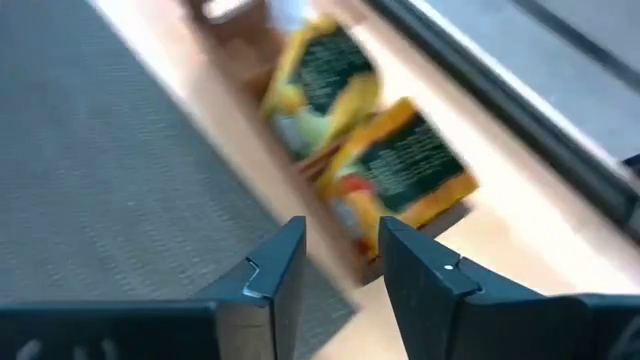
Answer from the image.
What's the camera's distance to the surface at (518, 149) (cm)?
25.4
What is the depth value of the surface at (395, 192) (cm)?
18.9
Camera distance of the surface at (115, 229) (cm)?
25.0
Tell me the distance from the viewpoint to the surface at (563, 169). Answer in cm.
24.0
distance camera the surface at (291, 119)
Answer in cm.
23.2
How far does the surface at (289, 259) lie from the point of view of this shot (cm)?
7.4
